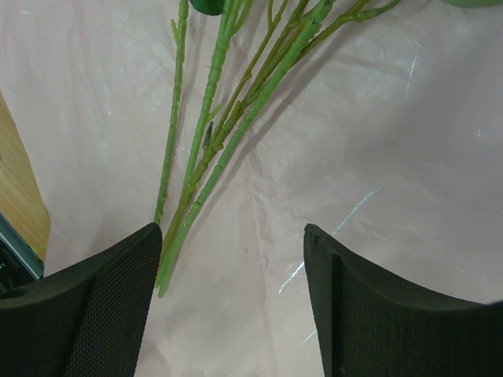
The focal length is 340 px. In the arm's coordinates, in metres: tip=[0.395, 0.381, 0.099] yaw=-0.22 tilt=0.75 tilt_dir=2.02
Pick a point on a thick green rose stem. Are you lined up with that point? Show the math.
Thick green rose stem: at (178, 29)
Spot straight below the gripper: (290, 191)
Error right in the picture ≈ -0.073 m
Error up in the picture ≈ 0.093 m
Picture right, in the arm's axes = (cos(yaw), sin(yaw)) = (cos(-0.22), sin(-0.22)) = (0.976, -0.218)
Picture up, in the arm's axes = (-sin(yaw), cos(yaw)) = (0.218, 0.976)
Move = error right × picture right + error up × picture up = -0.073 × (0.976, -0.218) + 0.093 × (0.218, 0.976) = (-0.051, 0.107) m
New position = tip + move = (0.395, 0.381) + (-0.051, 0.107) = (0.344, 0.488) m
Length of the move = √((-0.051)² + 0.107²) = 0.119 m
Lined up (within 0.02 m)? 0.119 ≥ 0.02, so no
